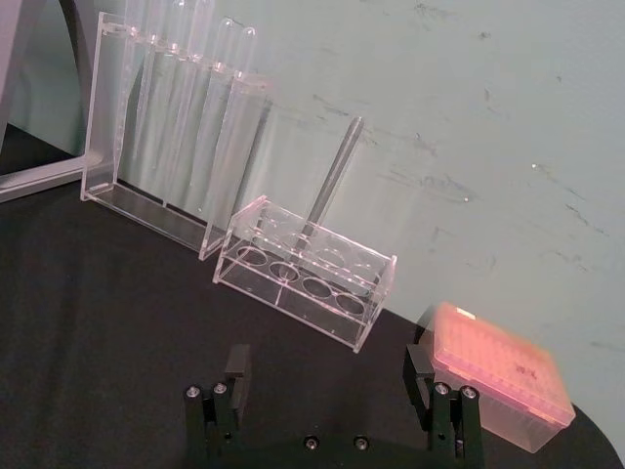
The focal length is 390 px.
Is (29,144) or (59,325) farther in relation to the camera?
(29,144)

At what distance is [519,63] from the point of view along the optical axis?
0.318 metres

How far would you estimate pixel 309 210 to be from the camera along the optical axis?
0.422 metres

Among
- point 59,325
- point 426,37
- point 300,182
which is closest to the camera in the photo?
point 59,325

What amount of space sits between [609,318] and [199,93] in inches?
18.53

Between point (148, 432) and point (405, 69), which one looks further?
point (405, 69)

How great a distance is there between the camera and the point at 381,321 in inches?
16.27

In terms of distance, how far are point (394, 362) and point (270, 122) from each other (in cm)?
27.0

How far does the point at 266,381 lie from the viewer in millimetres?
294

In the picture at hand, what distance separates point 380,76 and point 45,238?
1.101 feet

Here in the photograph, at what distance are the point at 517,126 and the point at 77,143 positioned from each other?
0.502 meters

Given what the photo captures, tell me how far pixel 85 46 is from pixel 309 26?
0.727 ft

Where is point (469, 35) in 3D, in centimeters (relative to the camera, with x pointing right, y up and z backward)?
(13.4, 16.8, -32.1)

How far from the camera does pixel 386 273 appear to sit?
0.399 m

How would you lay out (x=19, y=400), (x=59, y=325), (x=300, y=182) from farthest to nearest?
(x=300, y=182) → (x=59, y=325) → (x=19, y=400)

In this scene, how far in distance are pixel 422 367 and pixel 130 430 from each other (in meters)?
0.183

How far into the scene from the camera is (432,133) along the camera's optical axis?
14.08 inches

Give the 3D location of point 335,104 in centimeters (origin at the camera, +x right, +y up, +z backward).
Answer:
(2.5, 12.7, -37.4)

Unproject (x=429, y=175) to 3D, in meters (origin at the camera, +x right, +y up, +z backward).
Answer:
(0.115, 0.058, -0.372)

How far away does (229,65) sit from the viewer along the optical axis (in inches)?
14.70

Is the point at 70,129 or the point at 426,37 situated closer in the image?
the point at 426,37

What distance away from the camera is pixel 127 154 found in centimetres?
45.5

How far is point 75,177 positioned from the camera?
432 mm
